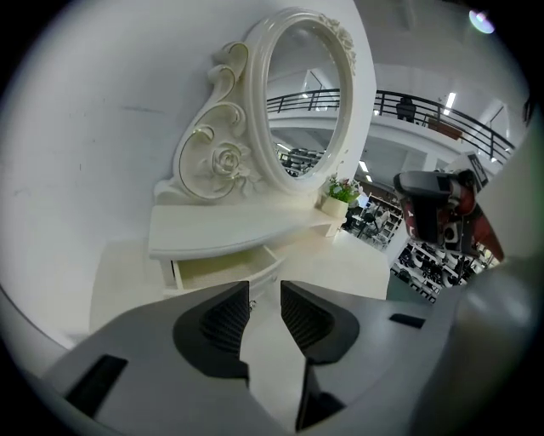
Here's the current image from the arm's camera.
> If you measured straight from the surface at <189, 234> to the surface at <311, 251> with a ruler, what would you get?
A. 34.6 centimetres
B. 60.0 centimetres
A
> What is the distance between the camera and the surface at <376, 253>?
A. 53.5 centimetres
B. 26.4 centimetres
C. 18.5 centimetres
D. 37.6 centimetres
A
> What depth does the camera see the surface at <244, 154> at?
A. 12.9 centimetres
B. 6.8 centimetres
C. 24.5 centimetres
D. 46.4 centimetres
C
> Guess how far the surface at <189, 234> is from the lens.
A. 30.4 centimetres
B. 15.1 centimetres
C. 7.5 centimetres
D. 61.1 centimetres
B
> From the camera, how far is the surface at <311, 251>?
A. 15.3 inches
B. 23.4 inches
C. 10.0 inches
A
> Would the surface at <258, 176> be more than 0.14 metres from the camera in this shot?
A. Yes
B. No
A
